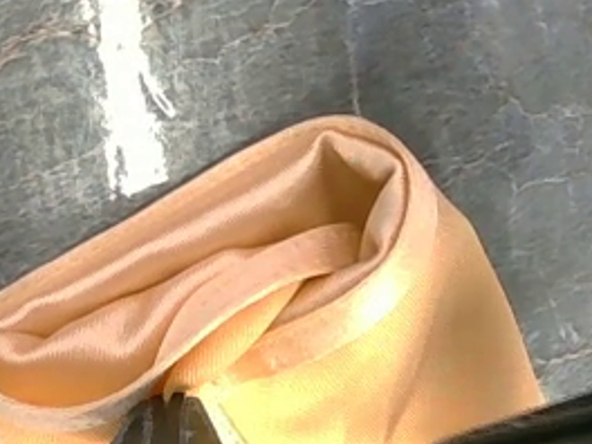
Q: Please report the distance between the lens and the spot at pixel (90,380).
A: 5.5 inches
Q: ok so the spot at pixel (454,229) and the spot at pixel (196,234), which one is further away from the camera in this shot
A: the spot at pixel (454,229)
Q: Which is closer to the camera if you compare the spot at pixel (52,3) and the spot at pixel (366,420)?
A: the spot at pixel (52,3)
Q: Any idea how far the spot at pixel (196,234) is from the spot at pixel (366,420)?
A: 1.9 inches
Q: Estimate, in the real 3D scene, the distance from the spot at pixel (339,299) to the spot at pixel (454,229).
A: 1.4 inches
